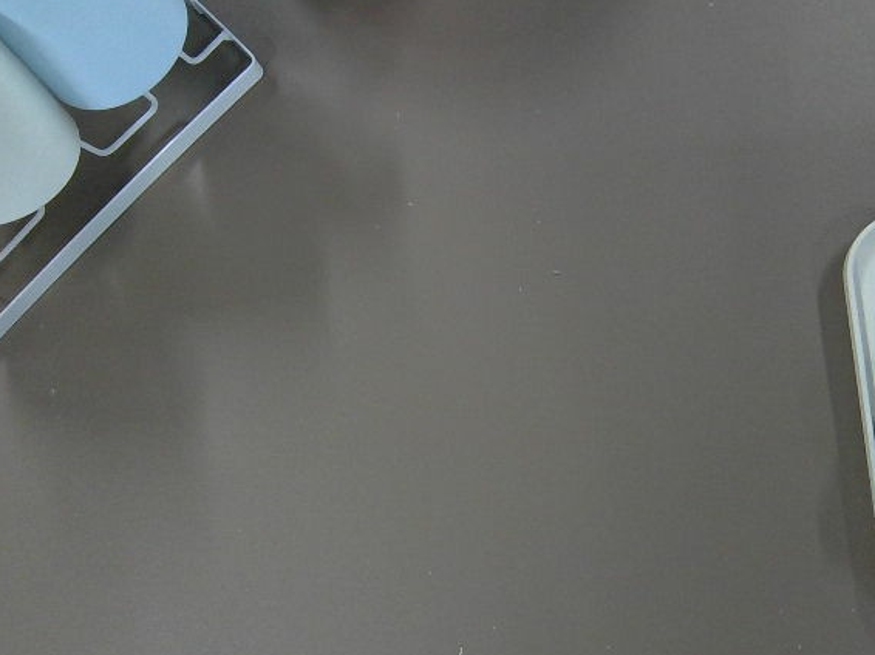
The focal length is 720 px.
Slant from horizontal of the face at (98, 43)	66 deg
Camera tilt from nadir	10 deg
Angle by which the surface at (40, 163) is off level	78 deg
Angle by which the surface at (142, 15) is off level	67 deg
